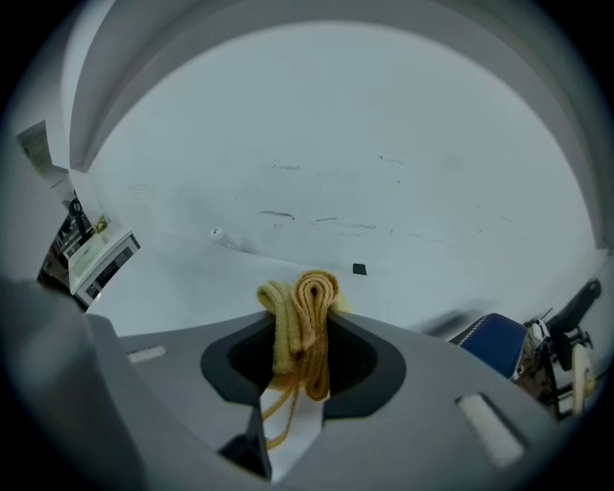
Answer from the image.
Looking at point (320, 306) and point (327, 199), what sits nearer the lens is point (320, 306).
Relative to the camera, point (196, 166) sits at a depth of 26.6 cm.
Looking through the camera, point (260, 294) is about 9.9 cm away.
Taking point (284, 312) as the reference, point (320, 173) is farther away by 14.3 cm.
